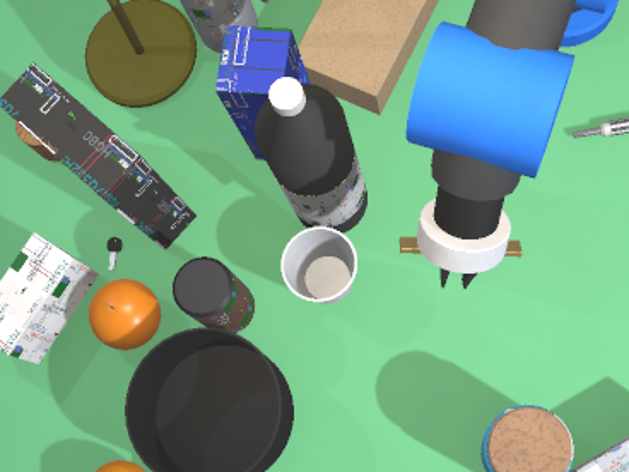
Give me the depth of the bottle at 311,154.
about 88.0 centimetres
How far is the cup at 320,265 beyond pixel 296,141 as seen from the camera?
about 23.7 centimetres
From the camera, how far is pixel 260,375?
about 107.9 centimetres
For this image, determine the depth of the box at 96,156.
about 94.6 centimetres
